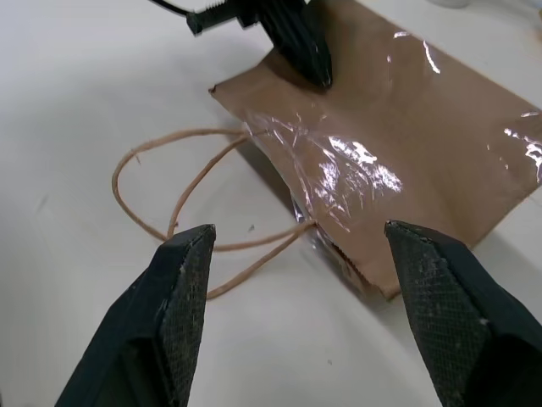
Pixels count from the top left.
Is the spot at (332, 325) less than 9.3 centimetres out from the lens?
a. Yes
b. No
b
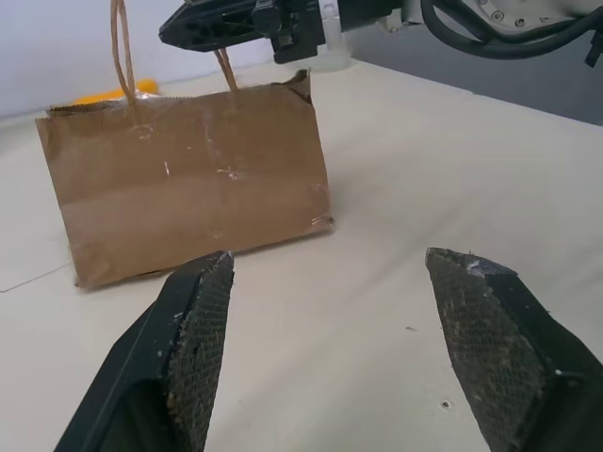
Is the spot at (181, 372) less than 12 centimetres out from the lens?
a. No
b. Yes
b
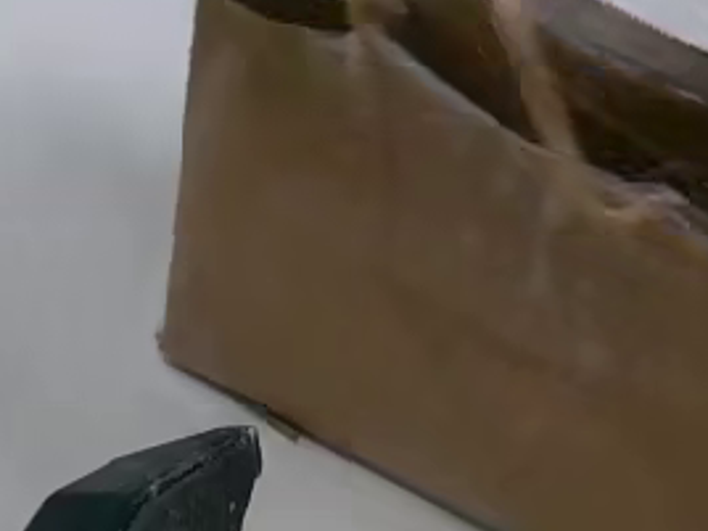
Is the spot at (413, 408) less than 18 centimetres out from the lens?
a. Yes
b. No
b
